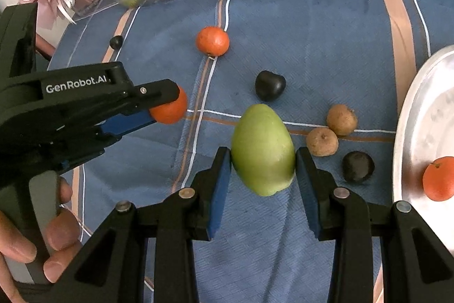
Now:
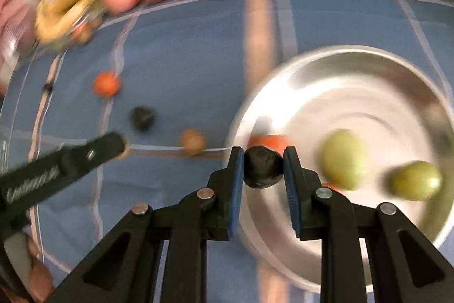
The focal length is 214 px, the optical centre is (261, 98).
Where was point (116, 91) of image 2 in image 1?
[226, 49]
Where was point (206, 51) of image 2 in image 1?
[343, 22]
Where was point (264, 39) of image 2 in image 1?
[402, 22]
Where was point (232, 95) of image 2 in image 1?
[377, 74]
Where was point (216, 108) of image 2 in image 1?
[361, 85]
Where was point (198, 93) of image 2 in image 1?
[339, 65]
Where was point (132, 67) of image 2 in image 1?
[245, 26]
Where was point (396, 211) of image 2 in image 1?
on the gripper
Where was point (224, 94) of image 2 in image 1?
[369, 71]
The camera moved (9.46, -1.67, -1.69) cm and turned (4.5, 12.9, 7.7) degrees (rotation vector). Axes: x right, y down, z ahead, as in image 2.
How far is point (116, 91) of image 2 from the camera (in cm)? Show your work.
Same point in image 1: (226, 49)
Lens distortion: too large to triangulate
Estimated depth ≈ 23.5 cm
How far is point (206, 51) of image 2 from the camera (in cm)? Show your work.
Same point in image 1: (343, 22)
Lens distortion: too large to triangulate
Estimated depth ≈ 24.6 cm
